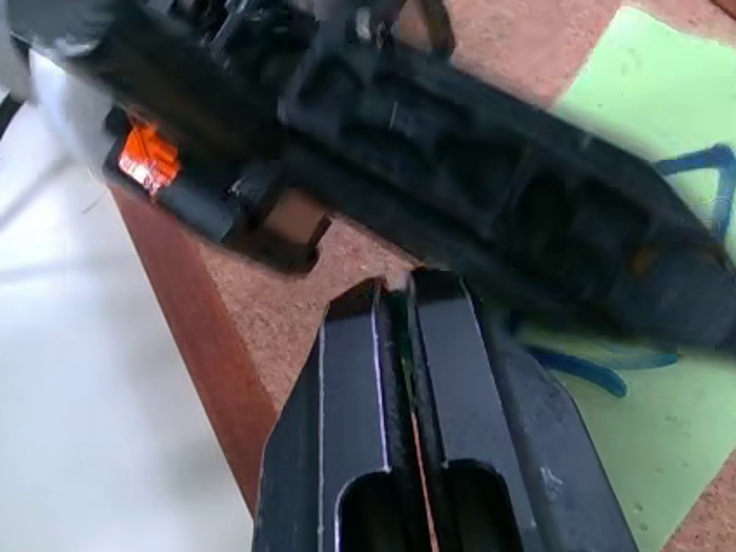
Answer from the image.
Range to the spot at pixel (212, 459)? Give it in centimetres.
20.1 cm

Range to the spot at pixel (493, 105)? Give it in centimetres.
9.8 cm

Range to the spot at pixel (61, 290)? Give it in centimetres.
22.6 cm

Range to the spot at pixel (39, 443)? Give it in centimetres.
19.9 cm

Range to the spot at pixel (110, 479)? Give it in centimetres.
19.5 cm

Range to the spot at pixel (103, 420)? Give it in centimetres.
20.4 cm

Estimate the distance that separates the spot at pixel (110, 479) and the spot at pixel (61, 290). Give it in centimetres.
6.9 cm

